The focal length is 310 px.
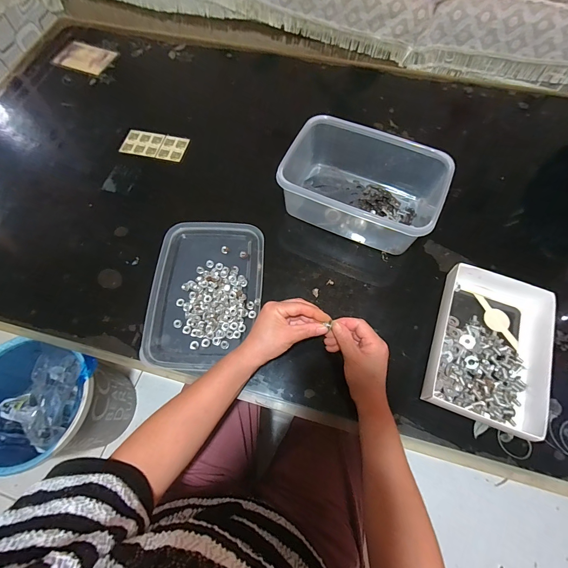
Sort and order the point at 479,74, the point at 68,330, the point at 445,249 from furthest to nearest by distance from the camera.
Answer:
the point at 479,74 → the point at 445,249 → the point at 68,330

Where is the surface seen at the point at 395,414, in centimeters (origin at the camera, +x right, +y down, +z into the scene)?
(15.1, 17.8, 41.6)

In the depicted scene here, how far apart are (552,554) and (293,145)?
1.043 metres

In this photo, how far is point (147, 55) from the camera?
2.397 feet

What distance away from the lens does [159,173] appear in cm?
60.0

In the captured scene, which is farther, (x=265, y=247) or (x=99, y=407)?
(x=99, y=407)

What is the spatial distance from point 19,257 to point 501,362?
757 millimetres

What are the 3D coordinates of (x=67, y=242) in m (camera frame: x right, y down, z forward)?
(-0.369, -0.069, 0.528)

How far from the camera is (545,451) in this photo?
0.397 metres

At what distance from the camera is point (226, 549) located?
10.16 inches

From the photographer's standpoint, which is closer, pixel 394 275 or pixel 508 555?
pixel 394 275

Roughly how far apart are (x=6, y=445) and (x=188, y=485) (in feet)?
1.448

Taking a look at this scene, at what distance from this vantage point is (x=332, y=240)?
0.530 metres

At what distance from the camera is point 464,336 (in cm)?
44.1

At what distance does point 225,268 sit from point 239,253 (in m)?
0.037

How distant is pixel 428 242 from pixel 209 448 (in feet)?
1.561

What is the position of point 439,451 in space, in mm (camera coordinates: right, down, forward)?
(198, 214, 390)

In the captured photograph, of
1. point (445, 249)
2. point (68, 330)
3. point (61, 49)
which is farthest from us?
point (61, 49)

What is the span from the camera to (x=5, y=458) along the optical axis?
0.571 metres

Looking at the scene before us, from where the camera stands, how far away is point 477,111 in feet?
2.141

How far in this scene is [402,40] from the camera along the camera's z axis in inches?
39.42

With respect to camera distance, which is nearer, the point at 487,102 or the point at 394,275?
the point at 394,275

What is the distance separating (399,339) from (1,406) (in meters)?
0.759
